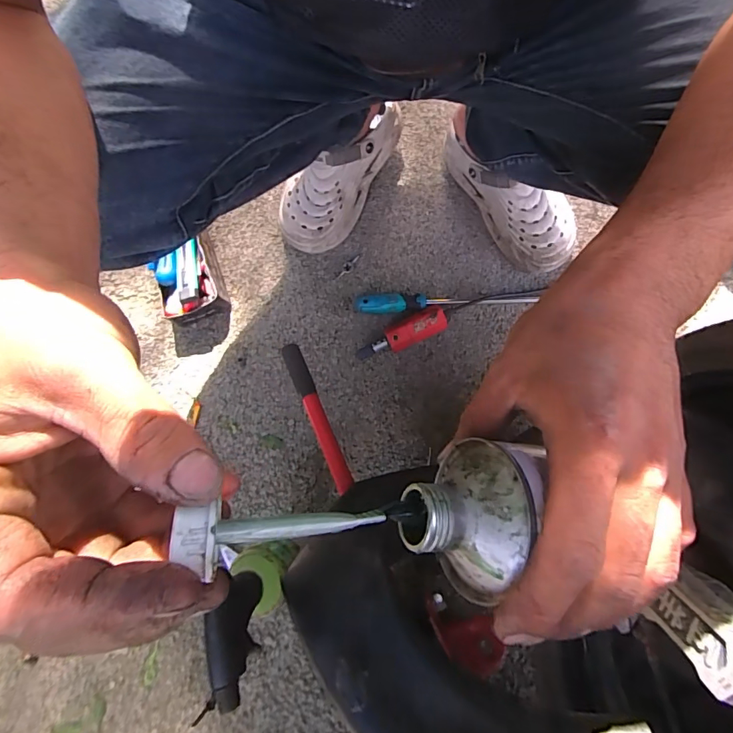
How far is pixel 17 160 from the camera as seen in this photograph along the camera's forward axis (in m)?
0.220

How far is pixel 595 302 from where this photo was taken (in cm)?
18.5

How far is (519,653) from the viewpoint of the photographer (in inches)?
22.10

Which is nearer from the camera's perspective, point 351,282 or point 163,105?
point 163,105

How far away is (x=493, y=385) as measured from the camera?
21.7 centimetres

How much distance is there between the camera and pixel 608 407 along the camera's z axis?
0.533ft

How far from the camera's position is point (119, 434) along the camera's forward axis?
0.154 metres

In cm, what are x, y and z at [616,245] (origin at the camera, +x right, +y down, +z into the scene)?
(11.8, -5.7, 19.2)

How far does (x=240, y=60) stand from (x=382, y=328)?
39.1 cm

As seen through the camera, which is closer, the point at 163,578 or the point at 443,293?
the point at 163,578

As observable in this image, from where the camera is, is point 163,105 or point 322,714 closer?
point 163,105

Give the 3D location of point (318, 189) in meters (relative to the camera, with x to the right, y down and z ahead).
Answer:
(-0.069, -0.270, 0.653)

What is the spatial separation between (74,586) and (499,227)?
63.2 cm

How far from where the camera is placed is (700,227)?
7.10 inches

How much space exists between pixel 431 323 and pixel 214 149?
1.135ft

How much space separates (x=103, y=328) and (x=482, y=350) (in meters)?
0.542

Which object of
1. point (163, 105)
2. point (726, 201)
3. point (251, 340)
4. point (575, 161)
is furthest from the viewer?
point (251, 340)

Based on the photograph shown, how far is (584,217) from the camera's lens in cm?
66.4

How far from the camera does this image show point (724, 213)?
0.181 m

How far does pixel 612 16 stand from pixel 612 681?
56.7 centimetres

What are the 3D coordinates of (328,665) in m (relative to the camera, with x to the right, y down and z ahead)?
(-0.025, 0.216, 0.354)

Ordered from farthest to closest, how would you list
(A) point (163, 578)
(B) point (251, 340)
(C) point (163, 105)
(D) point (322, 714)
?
(B) point (251, 340), (D) point (322, 714), (C) point (163, 105), (A) point (163, 578)

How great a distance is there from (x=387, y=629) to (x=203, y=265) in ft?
1.747
